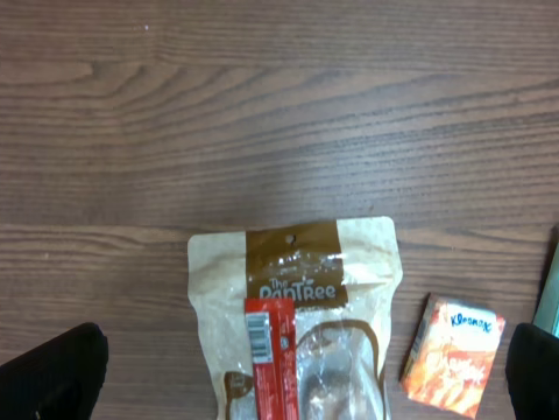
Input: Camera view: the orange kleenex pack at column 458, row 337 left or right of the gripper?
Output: Right
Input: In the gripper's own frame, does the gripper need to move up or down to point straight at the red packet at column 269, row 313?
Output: Down
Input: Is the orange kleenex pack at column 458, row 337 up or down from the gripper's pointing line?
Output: Down
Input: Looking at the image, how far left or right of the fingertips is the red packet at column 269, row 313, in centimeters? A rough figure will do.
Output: Left 2 cm
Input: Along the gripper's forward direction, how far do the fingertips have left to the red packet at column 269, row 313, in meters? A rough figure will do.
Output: 0.13 m
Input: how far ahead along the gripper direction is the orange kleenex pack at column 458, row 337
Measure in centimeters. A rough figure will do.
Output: 13 cm
